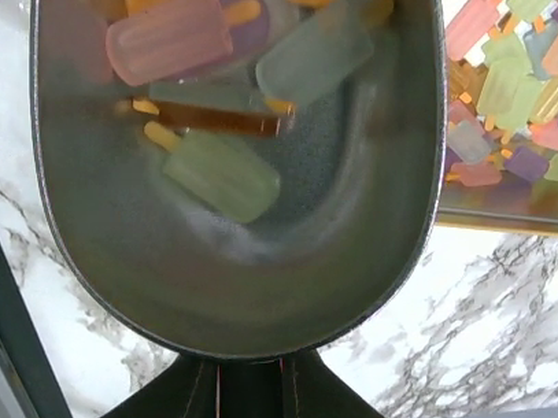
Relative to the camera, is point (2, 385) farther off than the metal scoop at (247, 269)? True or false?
True

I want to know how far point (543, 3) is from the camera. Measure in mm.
Approx. 237mm

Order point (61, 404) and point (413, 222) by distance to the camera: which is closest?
Point (413, 222)

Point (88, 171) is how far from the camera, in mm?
Approx. 117mm

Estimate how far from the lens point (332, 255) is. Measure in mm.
Approx. 116mm

